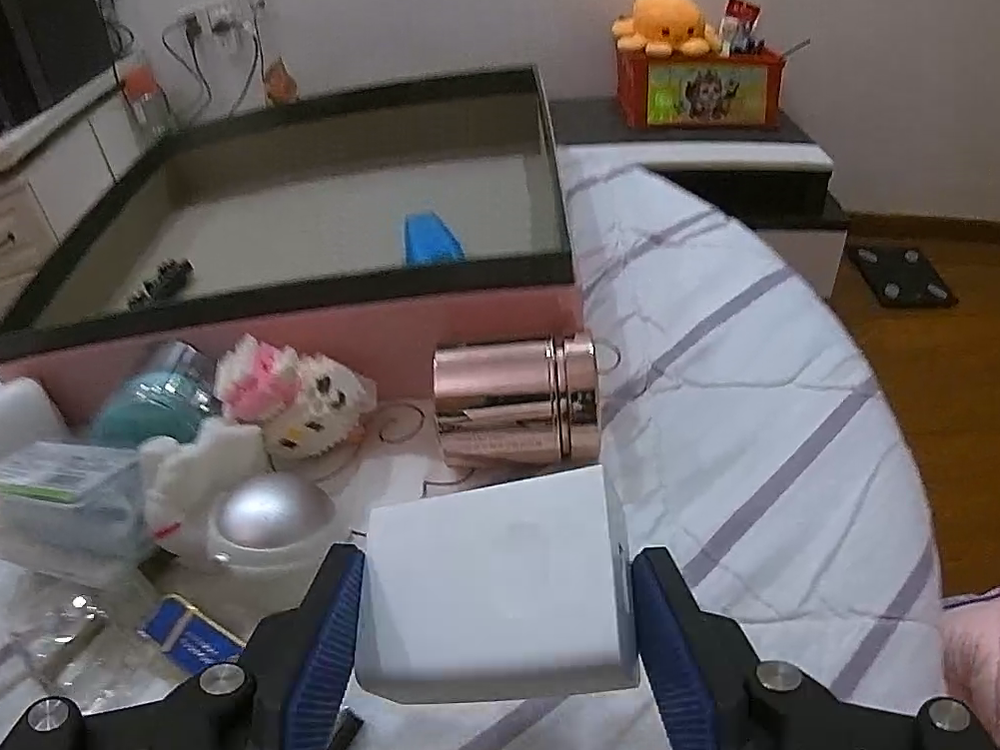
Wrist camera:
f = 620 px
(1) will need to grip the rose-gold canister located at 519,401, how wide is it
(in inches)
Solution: 2.0 inches
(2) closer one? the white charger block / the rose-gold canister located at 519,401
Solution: The white charger block
